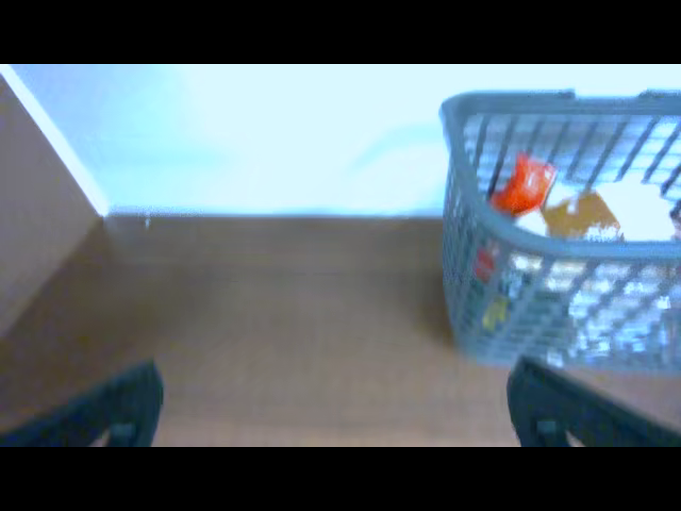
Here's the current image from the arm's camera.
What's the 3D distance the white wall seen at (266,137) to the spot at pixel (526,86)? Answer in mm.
423 millimetres.

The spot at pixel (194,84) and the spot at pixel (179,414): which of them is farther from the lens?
The spot at pixel (194,84).

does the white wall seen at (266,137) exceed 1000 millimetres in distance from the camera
No.

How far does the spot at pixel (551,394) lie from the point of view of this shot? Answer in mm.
77 millimetres.

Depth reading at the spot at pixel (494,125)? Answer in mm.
470 millimetres.

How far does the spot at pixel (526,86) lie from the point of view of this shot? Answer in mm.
519 millimetres.

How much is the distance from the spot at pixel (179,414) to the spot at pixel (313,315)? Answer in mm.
225 millimetres.

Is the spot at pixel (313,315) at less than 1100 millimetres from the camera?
Yes.

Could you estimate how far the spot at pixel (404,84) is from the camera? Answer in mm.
528 millimetres.

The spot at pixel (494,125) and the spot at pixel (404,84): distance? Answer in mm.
151 millimetres.

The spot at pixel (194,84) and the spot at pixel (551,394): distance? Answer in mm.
624 millimetres.

